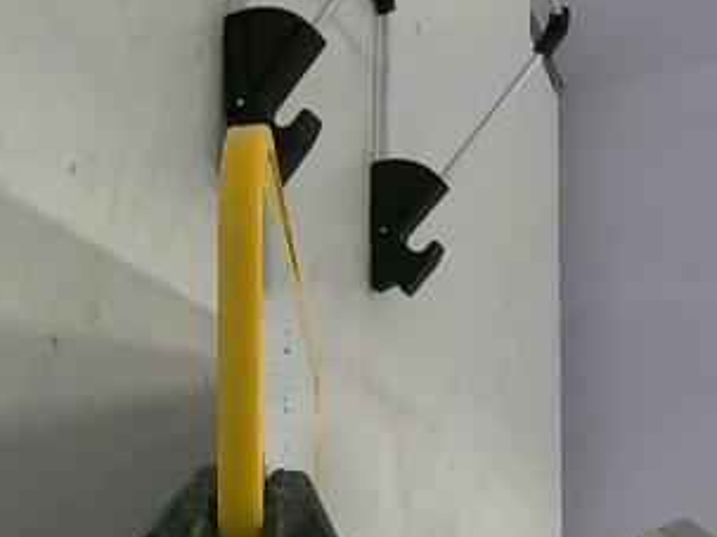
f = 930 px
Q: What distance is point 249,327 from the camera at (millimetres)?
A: roughly 118 mm
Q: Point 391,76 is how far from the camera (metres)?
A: roughly 0.554 m
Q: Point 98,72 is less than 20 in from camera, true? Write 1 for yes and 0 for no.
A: 1
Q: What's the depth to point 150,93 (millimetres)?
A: roughly 331 mm
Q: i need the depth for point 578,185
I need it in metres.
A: roughly 1.004 m
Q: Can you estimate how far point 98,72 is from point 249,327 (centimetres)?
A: roughly 21.3 cm
